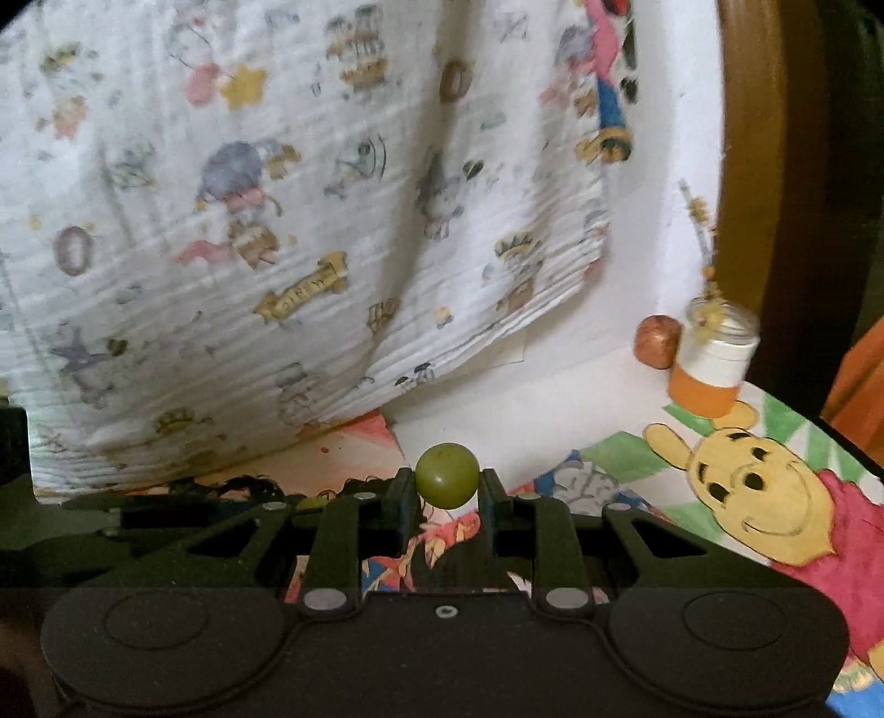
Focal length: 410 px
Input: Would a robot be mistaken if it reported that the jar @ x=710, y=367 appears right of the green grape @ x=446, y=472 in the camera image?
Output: no
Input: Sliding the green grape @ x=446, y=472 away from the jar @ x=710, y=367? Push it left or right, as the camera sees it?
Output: left
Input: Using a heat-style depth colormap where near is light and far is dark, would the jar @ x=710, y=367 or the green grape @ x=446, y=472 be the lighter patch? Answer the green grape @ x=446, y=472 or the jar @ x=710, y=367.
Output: the green grape
